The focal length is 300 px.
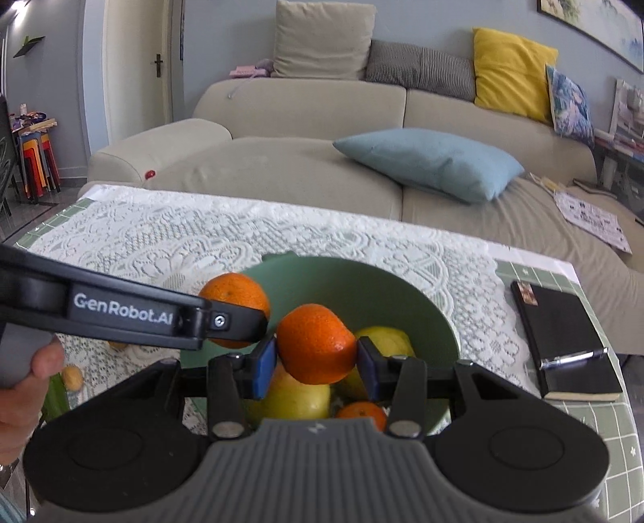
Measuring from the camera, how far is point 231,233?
1.564 ft

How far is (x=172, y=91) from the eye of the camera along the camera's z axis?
2383 mm

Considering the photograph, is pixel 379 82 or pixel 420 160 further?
pixel 379 82

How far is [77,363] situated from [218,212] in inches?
14.94

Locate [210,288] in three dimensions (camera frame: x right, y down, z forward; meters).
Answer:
(-0.063, 0.010, 0.170)

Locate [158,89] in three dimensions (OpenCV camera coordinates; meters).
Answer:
(-1.584, -1.806, 2.290)

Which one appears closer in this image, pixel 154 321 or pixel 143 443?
pixel 143 443

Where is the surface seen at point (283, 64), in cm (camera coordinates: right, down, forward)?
(-15.8, -94.4, 114.0)

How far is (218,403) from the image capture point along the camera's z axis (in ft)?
0.216

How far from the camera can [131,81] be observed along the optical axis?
6.285 feet

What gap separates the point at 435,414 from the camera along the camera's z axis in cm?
14.6

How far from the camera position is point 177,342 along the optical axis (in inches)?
3.62

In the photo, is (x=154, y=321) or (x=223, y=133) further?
(x=223, y=133)

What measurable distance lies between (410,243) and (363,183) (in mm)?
277

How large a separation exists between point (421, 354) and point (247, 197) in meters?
0.516

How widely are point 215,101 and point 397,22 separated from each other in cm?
93.4

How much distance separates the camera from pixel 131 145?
841 mm

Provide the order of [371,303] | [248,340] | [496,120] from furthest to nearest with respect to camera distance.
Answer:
[496,120], [371,303], [248,340]

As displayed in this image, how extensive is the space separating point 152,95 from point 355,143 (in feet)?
8.755

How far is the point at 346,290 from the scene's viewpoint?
0.280 m

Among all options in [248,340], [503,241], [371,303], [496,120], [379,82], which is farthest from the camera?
[379,82]

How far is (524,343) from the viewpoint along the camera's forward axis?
0.300m

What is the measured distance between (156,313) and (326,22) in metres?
1.426
